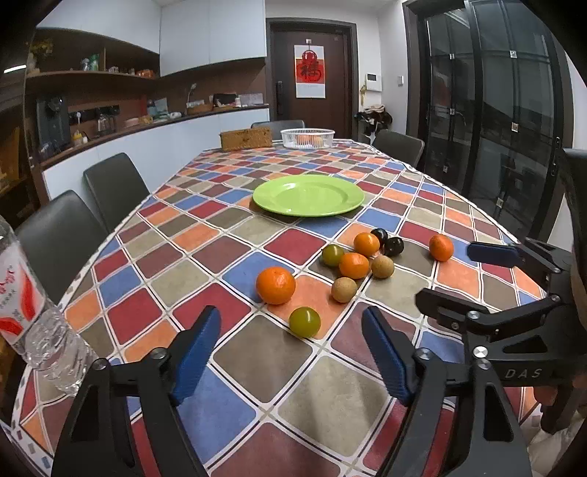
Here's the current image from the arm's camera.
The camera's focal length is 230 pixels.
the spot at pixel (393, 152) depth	84 cm
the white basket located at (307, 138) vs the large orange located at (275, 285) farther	the white basket
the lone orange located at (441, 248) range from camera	26 cm
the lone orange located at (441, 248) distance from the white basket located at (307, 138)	80 cm
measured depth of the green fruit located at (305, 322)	19 cm
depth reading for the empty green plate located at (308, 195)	46 cm
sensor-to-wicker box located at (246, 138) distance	99 cm
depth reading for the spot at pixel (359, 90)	193 cm
